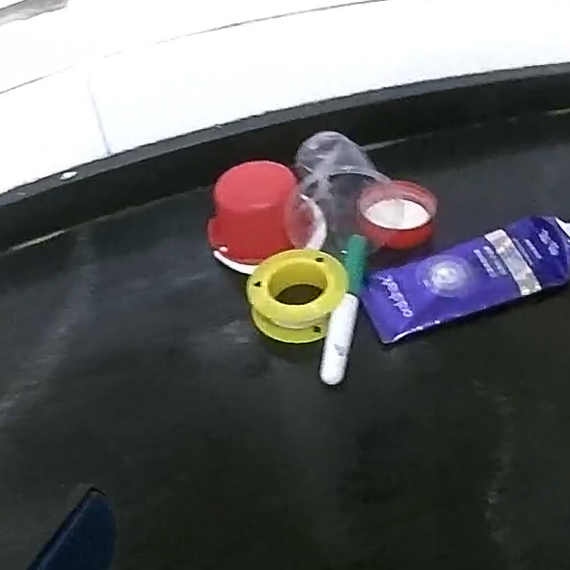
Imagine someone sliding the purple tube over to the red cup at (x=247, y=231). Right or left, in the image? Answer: left
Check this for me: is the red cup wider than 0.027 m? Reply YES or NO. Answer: YES
